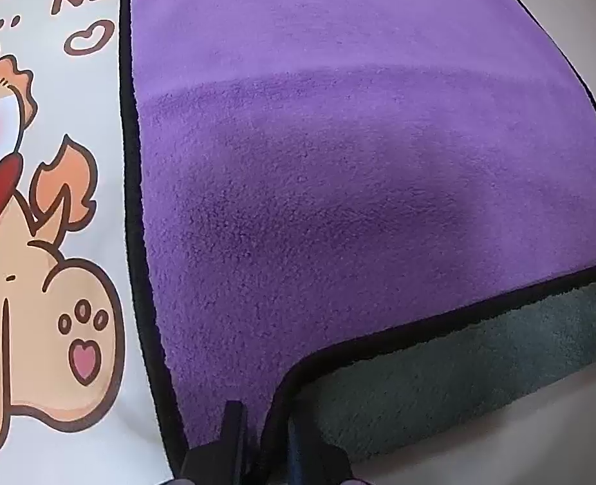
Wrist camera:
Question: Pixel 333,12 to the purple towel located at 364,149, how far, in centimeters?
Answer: 9.4

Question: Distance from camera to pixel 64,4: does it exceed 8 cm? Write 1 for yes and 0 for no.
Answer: 1

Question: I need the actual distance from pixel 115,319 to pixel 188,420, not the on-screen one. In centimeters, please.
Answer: 4.6

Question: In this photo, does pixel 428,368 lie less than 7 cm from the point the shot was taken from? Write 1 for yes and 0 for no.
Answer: 0

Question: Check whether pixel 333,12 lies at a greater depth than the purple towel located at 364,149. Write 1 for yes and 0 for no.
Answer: 1

